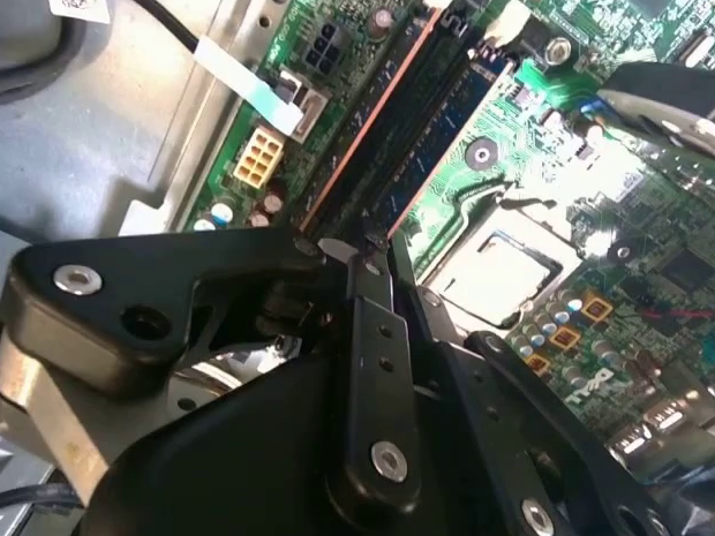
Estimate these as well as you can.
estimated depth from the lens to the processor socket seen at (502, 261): 7 inches
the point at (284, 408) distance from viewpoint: 3 inches
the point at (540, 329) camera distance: 8 inches
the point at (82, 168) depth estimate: 7 inches
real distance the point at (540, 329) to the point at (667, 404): 3 inches
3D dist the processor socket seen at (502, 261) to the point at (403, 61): 4 inches
